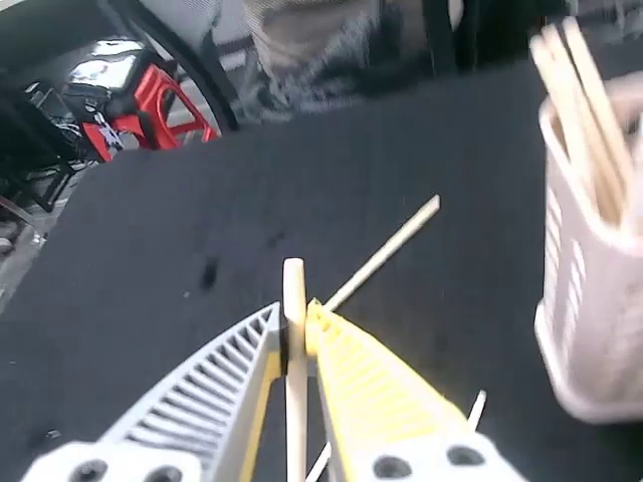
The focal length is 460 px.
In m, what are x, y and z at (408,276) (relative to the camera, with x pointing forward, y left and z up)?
(0.336, -0.072, -0.031)

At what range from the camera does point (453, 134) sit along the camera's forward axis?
402 millimetres

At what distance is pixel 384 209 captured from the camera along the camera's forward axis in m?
0.380

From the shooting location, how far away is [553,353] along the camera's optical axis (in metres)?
0.268

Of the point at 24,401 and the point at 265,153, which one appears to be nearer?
the point at 24,401

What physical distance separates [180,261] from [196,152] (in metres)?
0.151

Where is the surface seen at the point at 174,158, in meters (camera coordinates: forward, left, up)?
(0.522, 0.156, 0.088)

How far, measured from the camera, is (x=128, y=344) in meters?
0.384

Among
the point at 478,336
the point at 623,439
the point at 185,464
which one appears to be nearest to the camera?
the point at 185,464

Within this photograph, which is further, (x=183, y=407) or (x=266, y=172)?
(x=266, y=172)

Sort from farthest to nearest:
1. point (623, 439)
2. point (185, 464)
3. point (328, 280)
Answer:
1. point (328, 280)
2. point (623, 439)
3. point (185, 464)

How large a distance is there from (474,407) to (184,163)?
384 millimetres

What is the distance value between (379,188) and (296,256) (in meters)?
0.093

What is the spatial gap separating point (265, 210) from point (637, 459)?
0.317 metres

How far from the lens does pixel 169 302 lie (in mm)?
397

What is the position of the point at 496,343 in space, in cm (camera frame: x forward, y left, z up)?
(28.9, -11.7, -6.9)

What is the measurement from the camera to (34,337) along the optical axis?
0.426 m

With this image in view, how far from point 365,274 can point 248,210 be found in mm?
141

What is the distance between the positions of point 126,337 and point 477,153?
334mm

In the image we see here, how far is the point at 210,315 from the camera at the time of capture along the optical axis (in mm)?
374

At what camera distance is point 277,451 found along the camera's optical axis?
293 millimetres

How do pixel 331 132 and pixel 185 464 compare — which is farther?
pixel 331 132

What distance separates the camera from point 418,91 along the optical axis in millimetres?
450
